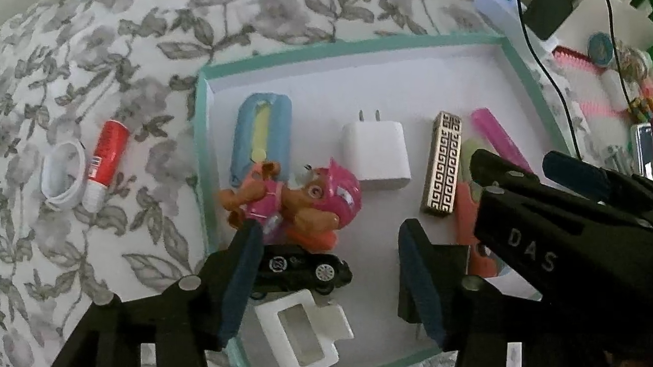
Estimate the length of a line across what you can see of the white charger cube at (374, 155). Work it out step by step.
Actual span ≈ 4.2 cm
Edges: (344, 160), (406, 150)
Apparent span = √((406 − 344)² + (160 − 150)²) = 63 px
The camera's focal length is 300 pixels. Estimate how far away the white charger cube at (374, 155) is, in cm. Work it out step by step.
Depth = focal length × actual span ÷ apparent span = 300 × 4.2 ÷ 63 = 20.0 cm
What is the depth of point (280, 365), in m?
0.135
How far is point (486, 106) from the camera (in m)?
0.248
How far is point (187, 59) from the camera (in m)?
0.246
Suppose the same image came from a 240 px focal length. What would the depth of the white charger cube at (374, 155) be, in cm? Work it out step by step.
Depth = focal length × actual span ÷ apparent span = 240 × 4.2 ÷ 63 = 16.0 cm
